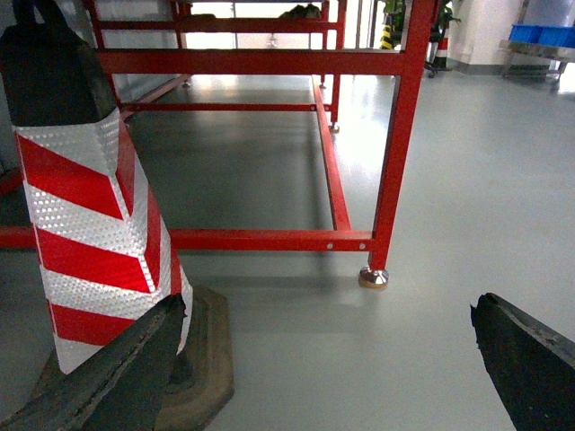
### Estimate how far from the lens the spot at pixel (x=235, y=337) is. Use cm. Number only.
78.8

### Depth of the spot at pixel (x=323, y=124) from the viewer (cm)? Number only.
164.6

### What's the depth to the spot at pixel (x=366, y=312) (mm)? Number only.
855

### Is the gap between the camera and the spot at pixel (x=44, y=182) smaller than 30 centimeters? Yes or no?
No

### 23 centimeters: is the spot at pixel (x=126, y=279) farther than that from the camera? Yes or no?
Yes

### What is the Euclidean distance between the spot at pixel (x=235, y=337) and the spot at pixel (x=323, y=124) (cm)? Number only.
114.0

